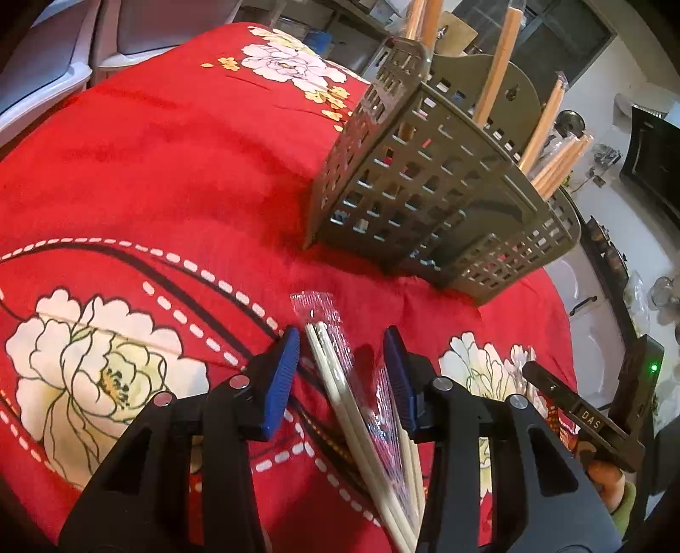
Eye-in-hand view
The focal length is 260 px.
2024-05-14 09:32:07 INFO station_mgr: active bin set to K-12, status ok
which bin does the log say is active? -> the active bin is K-12.
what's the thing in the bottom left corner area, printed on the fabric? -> a big white flower
How far is the grey-green slotted utensil basket located at 429,187 from where the picture was taken? -> The photo places the grey-green slotted utensil basket located at 429,187 at a depth of 4.7 inches.
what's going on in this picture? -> a gripper is reaching toward some thin sticks in clear plastic wrap on a red flowered cloth, with a slotted basket of wrapped sticks behind them.
